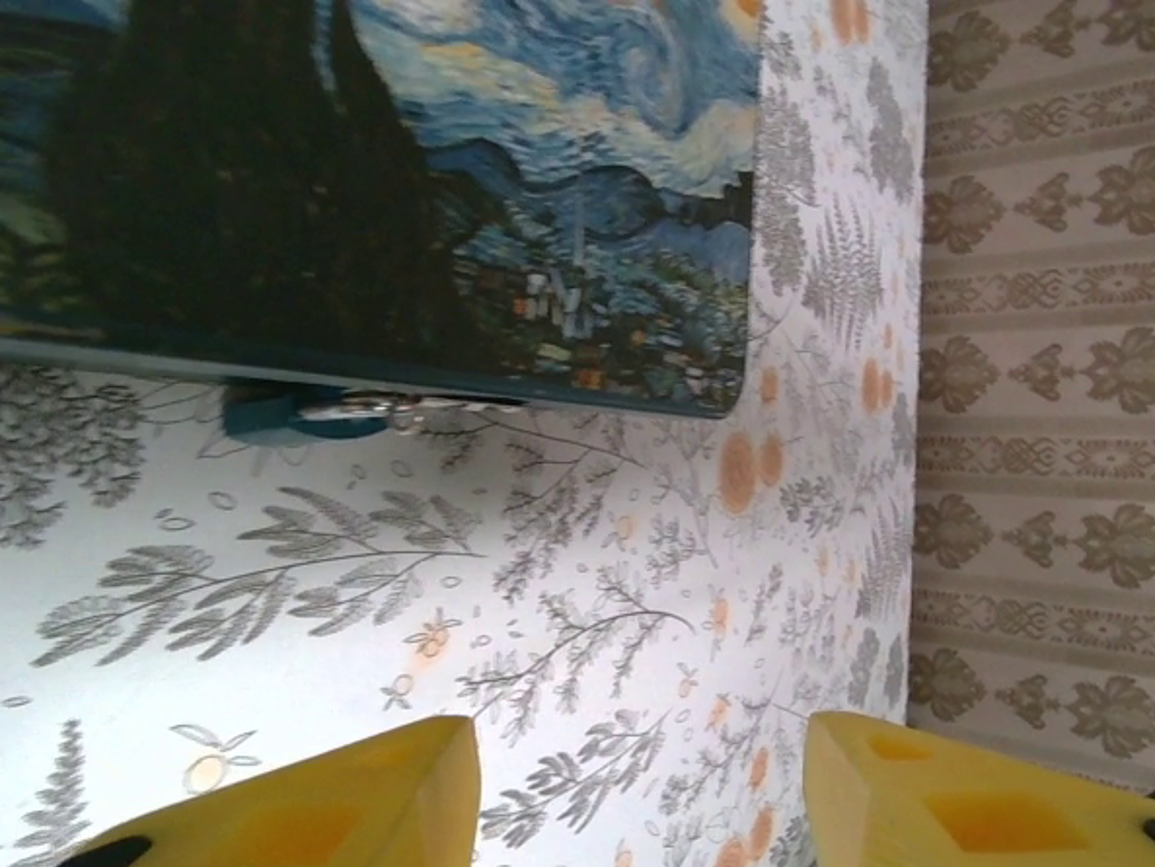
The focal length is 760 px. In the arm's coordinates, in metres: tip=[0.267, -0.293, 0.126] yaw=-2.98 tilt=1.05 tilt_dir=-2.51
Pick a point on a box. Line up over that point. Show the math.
Box: pixel (390, 176)
Where the gripper would land: (184, 630)
Offset right in the image: about -0.007 m (measured parallel to the ground, though from here the point appears right of the landing spot)
Offset up in the image: about 0.074 m
Image right, in the arm's axes = (cos(yaw), sin(yaw)) = (cos(-2.98), sin(-2.98)) = (-0.987, -0.161)
Image up, in the arm's axes = (-sin(yaw), cos(yaw)) = (0.161, -0.987)
Move = offset right * image right + offset up * image up = -0.007 * (-0.987, -0.161) + 0.074 * (0.161, -0.987) = (0.019, -0.072) m
New position = tip + move = (0.267, -0.293) + (0.019, -0.072) = (0.286, -0.365) m
Length of the move = sqrt(0.019^2 + (-0.072)^2) = 0.074 m
Lined up before the move (within 0.02 m)? 0.074 >= 0.02, so no
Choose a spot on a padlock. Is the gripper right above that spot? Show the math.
Padlock: pixel (293, 408)
Where the gripper would land: (184, 630)
Offset right in the image: about 0.009 m
Offset up in the image: about 0.045 m
Image right, in the arm's axes = (cos(yaw), sin(yaw)) = (cos(-2.98), sin(-2.98)) = (-0.987, -0.161)
Image up, in the arm's axes = (-sin(yaw), cos(yaw)) = (0.161, -0.987)
Move = offset right * image right + offset up * image up = 0.009 * (-0.987, -0.161) + 0.045 * (0.161, -0.987) = (-0.002, -0.046) m
New position = tip + move = (0.267, -0.293) + (-0.002, -0.046) = (0.265, -0.339) m
Length of the move = sqrt((-0.002)^2 + (-0.046)^2) = 0.046 m
Lined up (within 0.02 m)? 0.046 >= 0.02, so no
